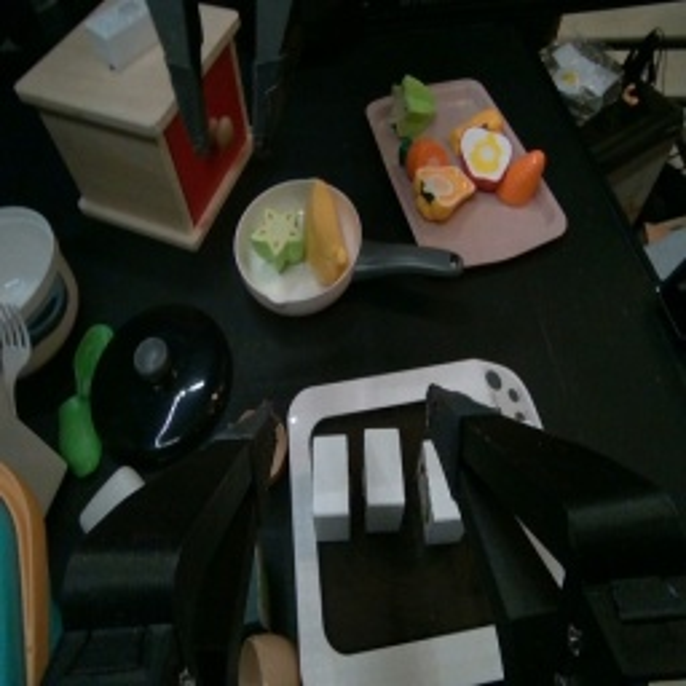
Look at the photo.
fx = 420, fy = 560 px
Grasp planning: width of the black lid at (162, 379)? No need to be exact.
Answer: About 11 centimeters.
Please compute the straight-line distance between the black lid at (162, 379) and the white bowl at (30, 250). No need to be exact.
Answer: About 18 centimeters.
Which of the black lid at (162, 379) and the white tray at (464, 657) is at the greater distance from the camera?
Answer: The black lid.
